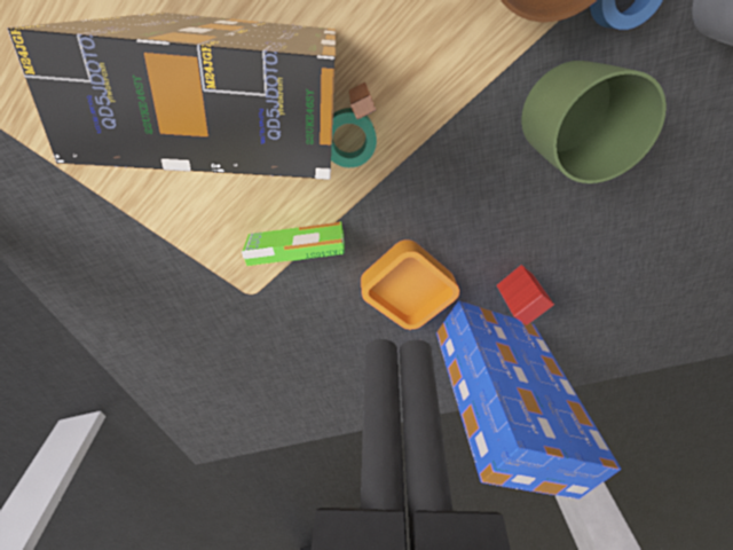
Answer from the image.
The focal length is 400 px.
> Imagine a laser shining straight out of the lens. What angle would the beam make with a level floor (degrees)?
55
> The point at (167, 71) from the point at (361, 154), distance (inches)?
8
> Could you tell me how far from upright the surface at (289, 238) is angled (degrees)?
0
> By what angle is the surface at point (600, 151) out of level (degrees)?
88
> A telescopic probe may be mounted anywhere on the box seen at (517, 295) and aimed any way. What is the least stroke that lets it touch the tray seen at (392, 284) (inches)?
2
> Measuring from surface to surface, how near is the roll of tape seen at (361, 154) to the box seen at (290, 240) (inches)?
3
